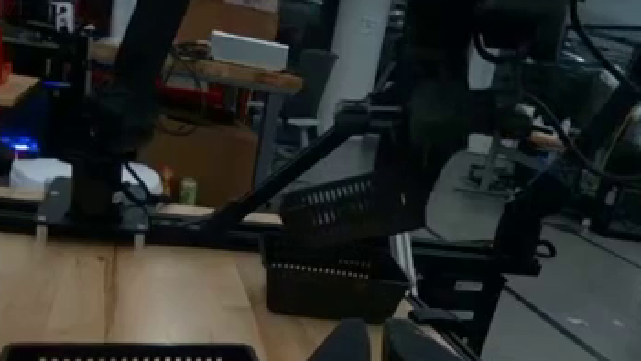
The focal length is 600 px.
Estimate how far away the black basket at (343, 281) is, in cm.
63.0
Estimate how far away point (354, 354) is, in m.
0.089
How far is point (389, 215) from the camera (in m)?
0.573
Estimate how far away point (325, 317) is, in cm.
63.0
